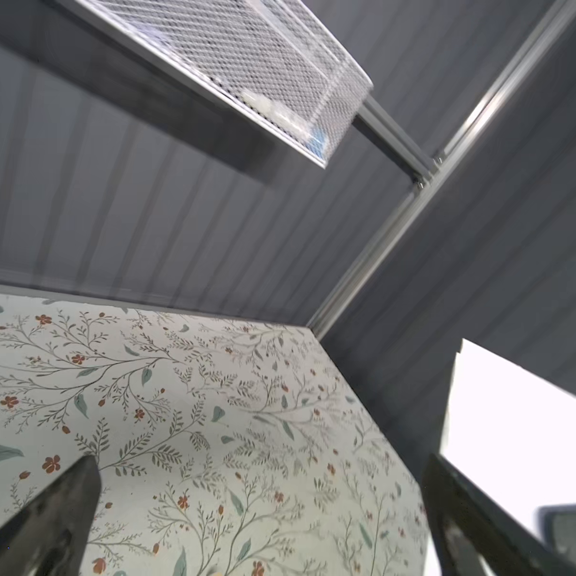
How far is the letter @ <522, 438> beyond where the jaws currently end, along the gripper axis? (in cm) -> Looks like 5 cm.
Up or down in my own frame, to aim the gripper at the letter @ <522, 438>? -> The gripper should go down.
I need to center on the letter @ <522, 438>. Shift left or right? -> Right for the letter @ <522, 438>.
